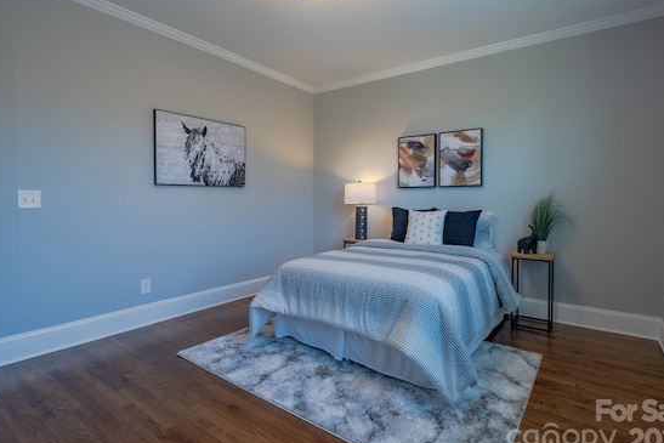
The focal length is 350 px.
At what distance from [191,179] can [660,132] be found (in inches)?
158

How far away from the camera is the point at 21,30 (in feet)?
7.81

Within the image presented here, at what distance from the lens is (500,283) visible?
9.13ft

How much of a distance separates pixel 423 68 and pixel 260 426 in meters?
3.68

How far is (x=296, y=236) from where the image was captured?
4.71 meters

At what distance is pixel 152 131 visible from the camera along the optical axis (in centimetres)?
311

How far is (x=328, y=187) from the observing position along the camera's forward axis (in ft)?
15.6

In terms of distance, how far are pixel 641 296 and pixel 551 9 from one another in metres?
2.43

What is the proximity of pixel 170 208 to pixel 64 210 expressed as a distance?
2.70 feet

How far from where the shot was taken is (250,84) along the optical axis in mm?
3956

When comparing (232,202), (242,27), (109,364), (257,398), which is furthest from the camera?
(232,202)

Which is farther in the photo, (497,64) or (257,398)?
(497,64)

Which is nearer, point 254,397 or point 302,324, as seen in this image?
point 254,397

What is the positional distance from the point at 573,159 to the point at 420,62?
1823 mm

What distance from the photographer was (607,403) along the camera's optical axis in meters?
1.95

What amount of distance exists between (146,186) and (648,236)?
4.23m

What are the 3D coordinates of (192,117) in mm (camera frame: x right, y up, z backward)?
(-1345, 1010, -3381)

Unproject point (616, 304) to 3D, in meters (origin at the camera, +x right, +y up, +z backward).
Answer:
(2.40, -0.69, -3.00)

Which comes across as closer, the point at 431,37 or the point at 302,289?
the point at 302,289

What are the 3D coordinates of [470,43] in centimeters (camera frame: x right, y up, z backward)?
(134, 173, -336)

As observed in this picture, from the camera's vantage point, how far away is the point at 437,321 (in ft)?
6.48

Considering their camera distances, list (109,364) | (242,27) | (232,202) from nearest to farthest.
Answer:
1. (109,364)
2. (242,27)
3. (232,202)

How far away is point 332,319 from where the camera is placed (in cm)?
234
